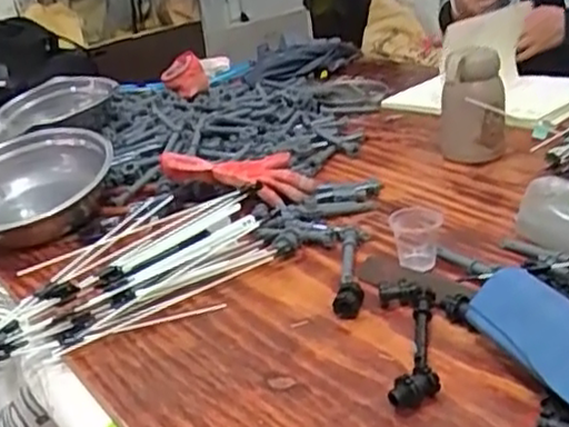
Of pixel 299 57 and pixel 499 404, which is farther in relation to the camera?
pixel 299 57

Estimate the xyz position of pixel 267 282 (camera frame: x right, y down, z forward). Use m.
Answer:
(-0.018, 0.071, 0.742)

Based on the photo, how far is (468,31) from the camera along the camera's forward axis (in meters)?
1.159

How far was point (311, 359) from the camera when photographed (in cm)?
61.4

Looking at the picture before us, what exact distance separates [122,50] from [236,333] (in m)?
1.040

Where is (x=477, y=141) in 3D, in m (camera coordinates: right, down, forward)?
(0.255, -0.095, 0.968)

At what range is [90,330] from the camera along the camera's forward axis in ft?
2.236

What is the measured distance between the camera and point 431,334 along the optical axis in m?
0.621

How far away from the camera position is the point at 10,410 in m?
0.932

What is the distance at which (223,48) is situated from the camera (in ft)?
5.851

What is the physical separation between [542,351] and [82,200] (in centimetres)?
58.4

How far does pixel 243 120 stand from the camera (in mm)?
1160

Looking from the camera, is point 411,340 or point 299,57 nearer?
point 411,340

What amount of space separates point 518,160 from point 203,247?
0.470m

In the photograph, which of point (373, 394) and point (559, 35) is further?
point (559, 35)

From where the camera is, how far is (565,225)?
71.7 centimetres

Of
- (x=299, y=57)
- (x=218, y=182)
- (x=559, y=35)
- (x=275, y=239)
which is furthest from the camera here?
(x=299, y=57)

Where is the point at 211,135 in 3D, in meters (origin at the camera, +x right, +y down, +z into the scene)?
(-0.111, -0.120, 1.110)

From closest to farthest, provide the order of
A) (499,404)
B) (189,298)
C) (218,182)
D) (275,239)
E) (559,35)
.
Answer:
(499,404), (189,298), (275,239), (218,182), (559,35)

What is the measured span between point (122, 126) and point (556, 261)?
2.401 feet

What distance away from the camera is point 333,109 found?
1.263 m

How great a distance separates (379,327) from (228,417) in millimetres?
166

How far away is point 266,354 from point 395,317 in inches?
4.83
